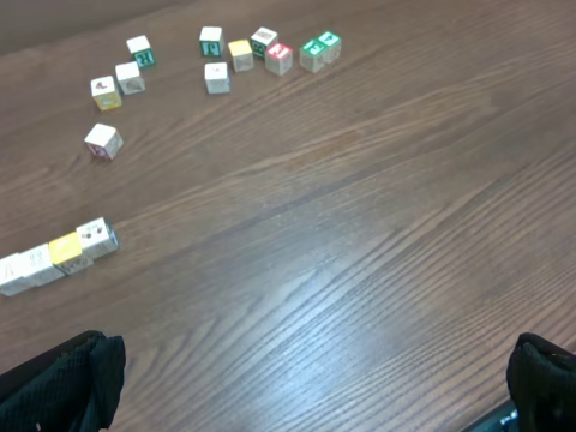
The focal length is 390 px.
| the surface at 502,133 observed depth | 52.8 cm |
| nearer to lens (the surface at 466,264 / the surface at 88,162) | The surface at 466,264 |
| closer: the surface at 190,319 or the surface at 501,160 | The surface at 190,319 |
